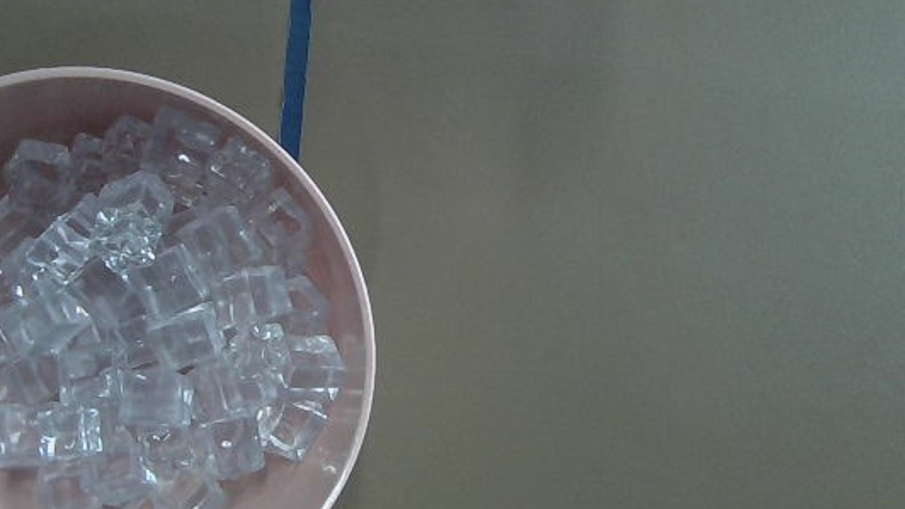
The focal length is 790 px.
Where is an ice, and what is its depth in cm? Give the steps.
Position in the image: (67, 503)
Edge pixels: (34, 504), (94, 492)
Apparent size = sqrt((94 - 34)^2 + (504 - 492)^2) = 61 px
True size: about 2.7 cm
Depth = focal length * true size / apparent size = 790 * 2.7 / 61 = 35.0 cm
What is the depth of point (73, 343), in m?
0.312
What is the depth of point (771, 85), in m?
0.365
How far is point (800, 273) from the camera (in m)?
0.375
